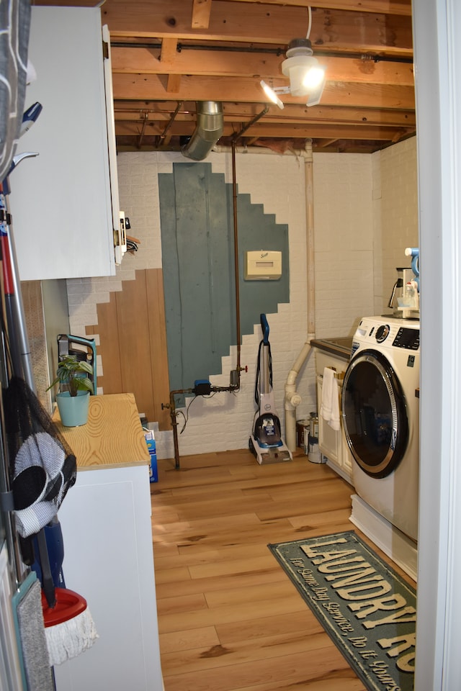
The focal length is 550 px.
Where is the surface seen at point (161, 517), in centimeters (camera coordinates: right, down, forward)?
(-42, 105, 336)

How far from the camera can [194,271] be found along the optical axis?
4227 mm

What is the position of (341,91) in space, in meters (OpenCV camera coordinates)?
(0.62, -1.41, 3.09)

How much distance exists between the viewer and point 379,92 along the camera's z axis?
3.17 m

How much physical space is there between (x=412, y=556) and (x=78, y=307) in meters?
2.77

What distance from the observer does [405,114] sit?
357 cm

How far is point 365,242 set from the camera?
4574 millimetres

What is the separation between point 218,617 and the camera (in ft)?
7.88

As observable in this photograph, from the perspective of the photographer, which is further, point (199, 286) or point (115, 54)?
point (199, 286)

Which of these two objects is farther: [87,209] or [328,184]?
[328,184]

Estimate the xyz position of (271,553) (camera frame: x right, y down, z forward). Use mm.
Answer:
(213, 1085, 2896)

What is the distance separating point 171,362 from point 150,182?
135 centimetres

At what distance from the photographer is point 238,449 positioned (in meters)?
4.48

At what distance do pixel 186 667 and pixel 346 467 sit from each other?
5.89ft

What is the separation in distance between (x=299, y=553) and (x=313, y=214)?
2623 mm

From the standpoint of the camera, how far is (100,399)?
2773 mm

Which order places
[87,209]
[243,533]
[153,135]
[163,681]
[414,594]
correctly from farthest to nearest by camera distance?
[153,135] > [243,533] > [414,594] > [163,681] > [87,209]

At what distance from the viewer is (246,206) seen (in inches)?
168

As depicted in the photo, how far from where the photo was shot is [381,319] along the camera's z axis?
2.85 meters

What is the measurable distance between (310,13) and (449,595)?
2.10m

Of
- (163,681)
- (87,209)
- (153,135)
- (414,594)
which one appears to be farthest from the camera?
(153,135)

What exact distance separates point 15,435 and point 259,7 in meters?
2.07

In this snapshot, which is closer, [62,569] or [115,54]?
[62,569]
